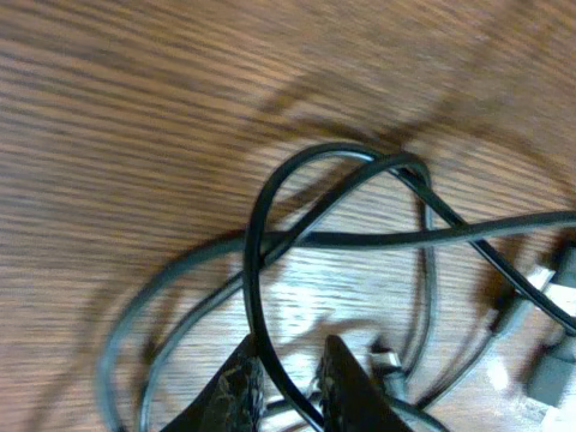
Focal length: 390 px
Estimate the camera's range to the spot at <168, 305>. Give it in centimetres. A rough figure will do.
It's about 10 cm away.

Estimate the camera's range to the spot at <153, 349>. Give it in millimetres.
Roughly 107 mm from the viewpoint.

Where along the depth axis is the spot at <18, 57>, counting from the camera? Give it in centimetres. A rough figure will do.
7 cm, roughly.

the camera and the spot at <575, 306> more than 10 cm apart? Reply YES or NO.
YES

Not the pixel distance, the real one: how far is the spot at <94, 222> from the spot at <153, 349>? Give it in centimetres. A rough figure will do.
I'd say 4 cm.

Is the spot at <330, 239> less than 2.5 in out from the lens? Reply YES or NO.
NO

